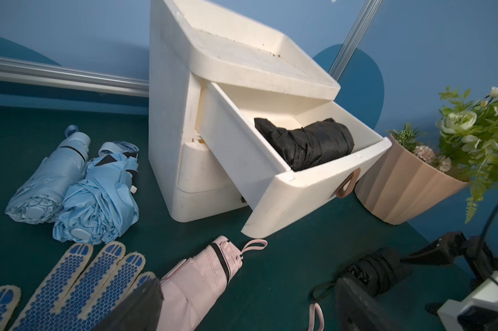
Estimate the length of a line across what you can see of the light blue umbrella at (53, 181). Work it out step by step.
Physical size ≈ 15.0 cm
Edges: (22, 221), (89, 138)
Apparent size = √((89 − 22)² + (221 − 138)²) = 107 px
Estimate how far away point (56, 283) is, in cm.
21.6
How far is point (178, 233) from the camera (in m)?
0.312
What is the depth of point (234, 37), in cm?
34.9
